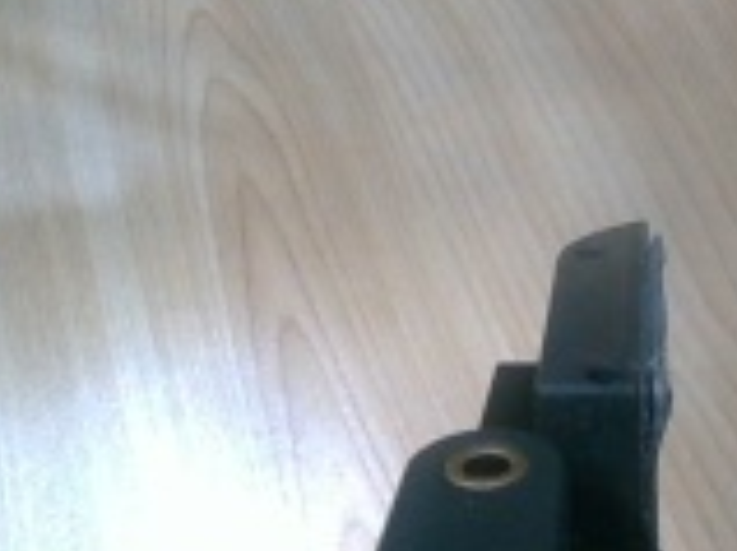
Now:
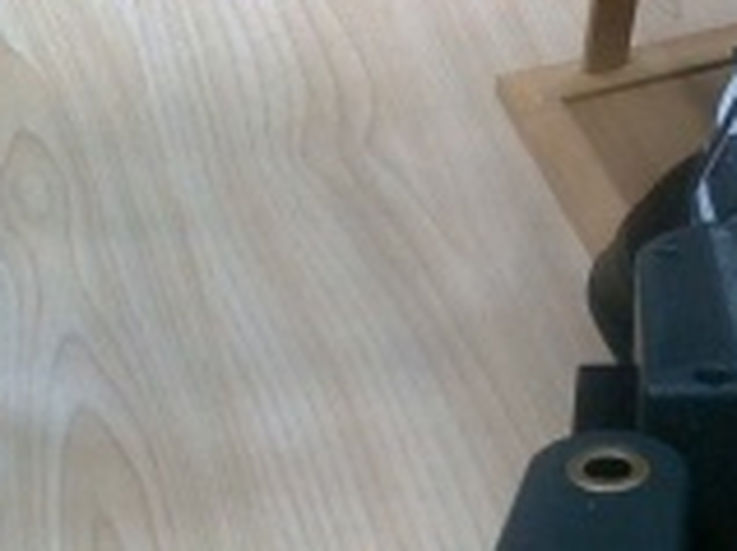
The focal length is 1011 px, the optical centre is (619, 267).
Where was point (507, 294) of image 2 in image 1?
out of view
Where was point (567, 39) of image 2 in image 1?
out of view
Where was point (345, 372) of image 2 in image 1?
[475, 38]
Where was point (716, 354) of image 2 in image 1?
on the gripper
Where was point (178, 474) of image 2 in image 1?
[316, 139]
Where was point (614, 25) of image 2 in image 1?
out of view
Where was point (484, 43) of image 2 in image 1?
out of view
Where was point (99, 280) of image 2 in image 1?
out of view
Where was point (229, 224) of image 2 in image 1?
out of view
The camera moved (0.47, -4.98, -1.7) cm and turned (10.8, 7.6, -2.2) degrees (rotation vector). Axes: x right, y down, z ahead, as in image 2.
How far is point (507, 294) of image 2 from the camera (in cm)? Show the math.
Match in image 1: out of view, so can't triangulate
Depth by eye ≈ 36.5 cm
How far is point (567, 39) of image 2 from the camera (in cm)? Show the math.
Match in image 1: out of view, so can't triangulate
Depth by eye ≈ 45.3 cm
